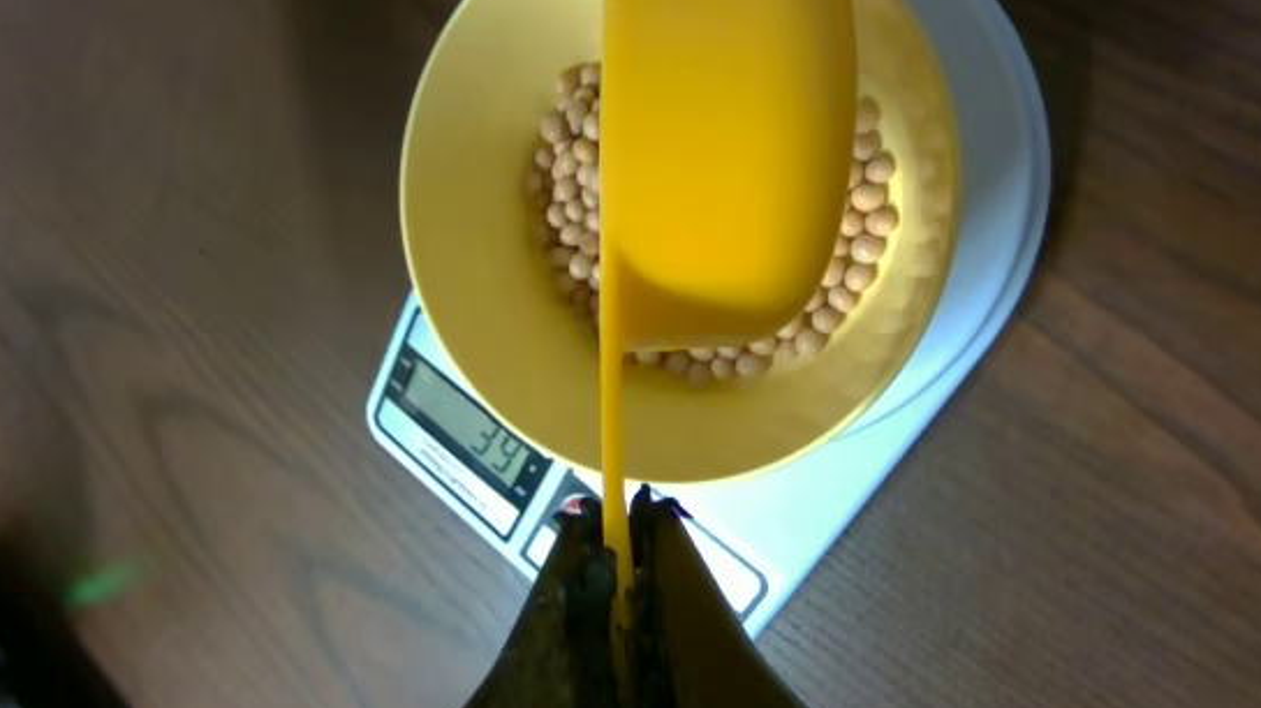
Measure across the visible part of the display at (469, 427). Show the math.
Real size ≈ 5.0 cm
Opposite edges: (411, 378), (518, 469)
Size in the image = √((518 − 411)² + (469 − 378)²) = 140 px
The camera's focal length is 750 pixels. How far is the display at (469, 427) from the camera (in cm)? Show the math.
Depth = focal length × real size ÷ size in the image = 750 × 5.0 ÷ 140 = 26.8 cm
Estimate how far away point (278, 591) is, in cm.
32.7
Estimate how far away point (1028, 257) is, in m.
0.17
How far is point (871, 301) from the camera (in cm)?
17.0
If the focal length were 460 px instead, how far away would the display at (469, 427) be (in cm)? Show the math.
Depth = focal length × real size ÷ size in the image = 460 × 5.0 ÷ 140 = 16.4 cm
